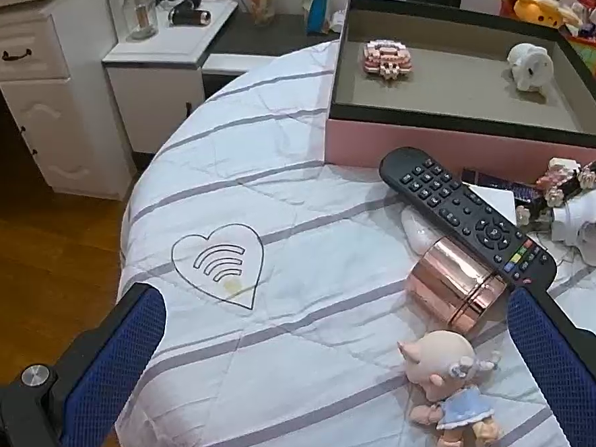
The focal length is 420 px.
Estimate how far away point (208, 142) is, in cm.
35.3
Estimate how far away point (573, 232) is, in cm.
27.6
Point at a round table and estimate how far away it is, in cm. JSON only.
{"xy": [276, 196], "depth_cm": 31.5}
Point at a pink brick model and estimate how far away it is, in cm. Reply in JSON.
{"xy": [387, 59], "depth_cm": 42.5}
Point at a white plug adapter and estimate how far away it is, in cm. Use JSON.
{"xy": [589, 226], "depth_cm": 26.9}
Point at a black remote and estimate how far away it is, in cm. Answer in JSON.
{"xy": [468, 214], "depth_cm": 27.5}
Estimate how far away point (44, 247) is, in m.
1.05
